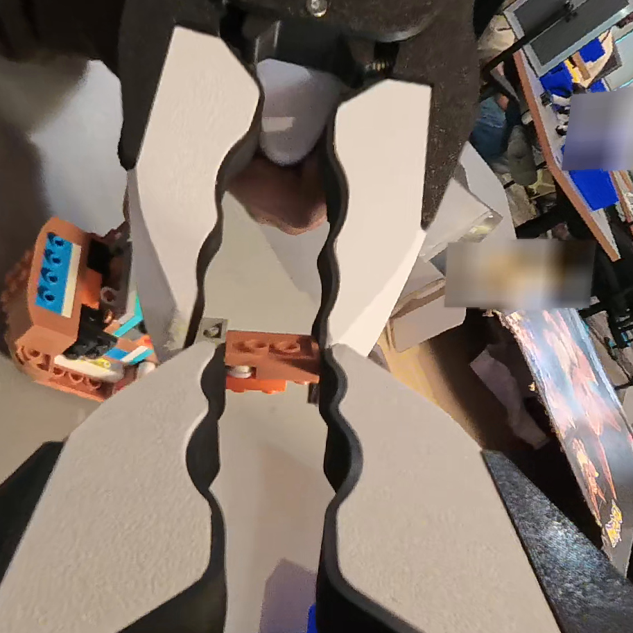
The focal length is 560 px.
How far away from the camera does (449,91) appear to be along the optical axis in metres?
0.168

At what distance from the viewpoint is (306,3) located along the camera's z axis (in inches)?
6.34

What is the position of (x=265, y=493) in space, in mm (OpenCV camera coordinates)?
(-28, 94, 281)

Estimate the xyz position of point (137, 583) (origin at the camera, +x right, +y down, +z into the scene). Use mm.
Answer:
(-23, 34, 65)

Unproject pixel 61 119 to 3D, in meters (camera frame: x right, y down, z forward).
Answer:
(-0.129, -0.096, 0.284)

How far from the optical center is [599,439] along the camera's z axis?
0.508 meters

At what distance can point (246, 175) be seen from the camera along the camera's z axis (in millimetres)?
208

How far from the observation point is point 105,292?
21.0 cm

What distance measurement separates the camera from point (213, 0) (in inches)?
6.32

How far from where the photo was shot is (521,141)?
274.3 centimetres

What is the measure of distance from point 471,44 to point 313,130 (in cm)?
5.1

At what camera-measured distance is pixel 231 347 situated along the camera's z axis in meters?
0.139

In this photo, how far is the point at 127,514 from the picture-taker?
7.6cm
